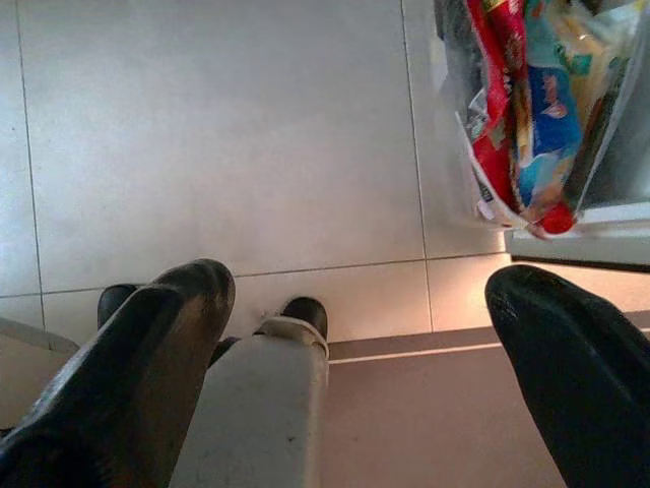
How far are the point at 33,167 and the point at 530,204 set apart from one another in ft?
2.16

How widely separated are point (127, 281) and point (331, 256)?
30.8 cm

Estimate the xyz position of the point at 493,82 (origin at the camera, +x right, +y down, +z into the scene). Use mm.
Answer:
(126, -118, 309)

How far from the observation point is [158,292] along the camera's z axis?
0.247 ft

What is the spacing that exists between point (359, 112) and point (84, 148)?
16.07 inches

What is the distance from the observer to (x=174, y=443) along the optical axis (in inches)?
2.88

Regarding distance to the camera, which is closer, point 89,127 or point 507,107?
point 507,107

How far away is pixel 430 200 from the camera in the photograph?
0.62m

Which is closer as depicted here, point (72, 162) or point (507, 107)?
point (507, 107)

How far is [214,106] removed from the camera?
605mm

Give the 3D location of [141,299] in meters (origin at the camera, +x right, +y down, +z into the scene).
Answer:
(-0.033, 0.011, 0.073)

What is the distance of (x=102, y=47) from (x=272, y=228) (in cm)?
36.0

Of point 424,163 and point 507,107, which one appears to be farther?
point 424,163

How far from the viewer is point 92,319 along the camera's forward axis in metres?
0.61

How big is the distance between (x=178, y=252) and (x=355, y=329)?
291 mm

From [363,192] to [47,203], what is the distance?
46.8 cm

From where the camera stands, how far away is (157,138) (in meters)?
0.61

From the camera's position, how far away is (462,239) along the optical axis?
627 mm

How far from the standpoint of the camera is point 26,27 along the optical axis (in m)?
0.59

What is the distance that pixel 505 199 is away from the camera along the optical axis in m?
0.34

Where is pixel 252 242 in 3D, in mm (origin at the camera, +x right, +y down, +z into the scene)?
(-110, 4, 617)
